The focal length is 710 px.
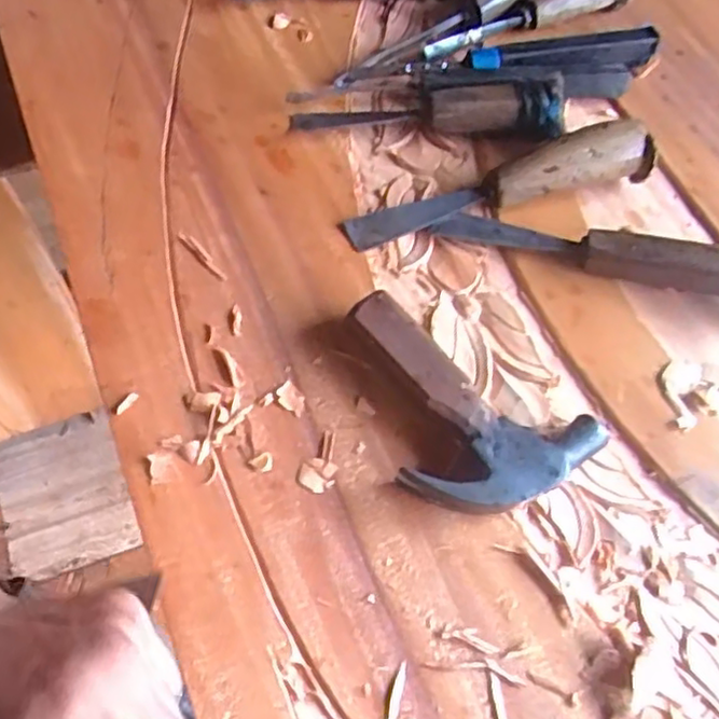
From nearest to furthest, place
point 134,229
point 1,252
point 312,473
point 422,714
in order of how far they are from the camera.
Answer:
point 422,714 < point 312,473 < point 134,229 < point 1,252

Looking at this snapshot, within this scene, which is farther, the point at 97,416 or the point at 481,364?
the point at 97,416

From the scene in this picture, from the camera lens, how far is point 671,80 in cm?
54.2

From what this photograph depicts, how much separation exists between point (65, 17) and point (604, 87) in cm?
40.5

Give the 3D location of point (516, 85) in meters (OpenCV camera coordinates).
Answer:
(0.109, -0.190, 0.486)

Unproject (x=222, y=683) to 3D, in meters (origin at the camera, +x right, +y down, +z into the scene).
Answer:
(-0.066, 0.156, 0.346)

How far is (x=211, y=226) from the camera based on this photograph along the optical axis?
1.487 ft

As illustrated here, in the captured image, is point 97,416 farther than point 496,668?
Yes

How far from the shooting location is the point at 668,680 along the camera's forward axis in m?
0.360

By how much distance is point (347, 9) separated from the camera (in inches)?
21.37

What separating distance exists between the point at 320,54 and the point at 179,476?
33.3 cm

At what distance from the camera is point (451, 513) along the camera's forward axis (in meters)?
0.387

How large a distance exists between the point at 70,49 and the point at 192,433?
0.318 m

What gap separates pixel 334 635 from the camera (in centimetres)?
36.1

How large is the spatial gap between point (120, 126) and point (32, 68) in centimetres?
8.4

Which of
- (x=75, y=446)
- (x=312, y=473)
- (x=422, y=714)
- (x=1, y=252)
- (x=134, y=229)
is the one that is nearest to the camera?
(x=422, y=714)

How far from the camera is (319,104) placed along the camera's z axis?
0.498 m

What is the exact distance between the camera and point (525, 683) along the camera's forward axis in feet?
1.166

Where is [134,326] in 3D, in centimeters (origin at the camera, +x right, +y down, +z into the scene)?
(-13.5, -2.0, 42.3)

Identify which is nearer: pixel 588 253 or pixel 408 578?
pixel 408 578

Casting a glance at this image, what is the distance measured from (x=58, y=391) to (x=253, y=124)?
89.1 centimetres

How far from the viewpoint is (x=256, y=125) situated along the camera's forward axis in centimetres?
49.3

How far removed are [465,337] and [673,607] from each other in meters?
0.184
